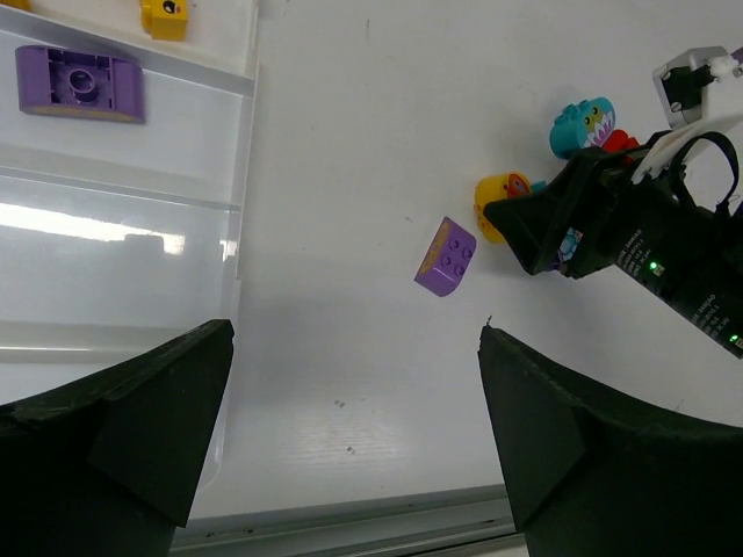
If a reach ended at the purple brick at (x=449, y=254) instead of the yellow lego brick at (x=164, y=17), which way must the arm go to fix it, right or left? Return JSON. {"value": "left"}
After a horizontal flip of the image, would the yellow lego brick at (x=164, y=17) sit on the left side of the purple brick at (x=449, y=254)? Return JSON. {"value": "no"}
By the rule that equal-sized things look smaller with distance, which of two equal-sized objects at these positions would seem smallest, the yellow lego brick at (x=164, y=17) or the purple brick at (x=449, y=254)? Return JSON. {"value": "the purple brick"}
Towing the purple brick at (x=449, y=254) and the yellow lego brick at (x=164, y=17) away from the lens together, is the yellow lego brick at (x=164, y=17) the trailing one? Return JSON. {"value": "yes"}
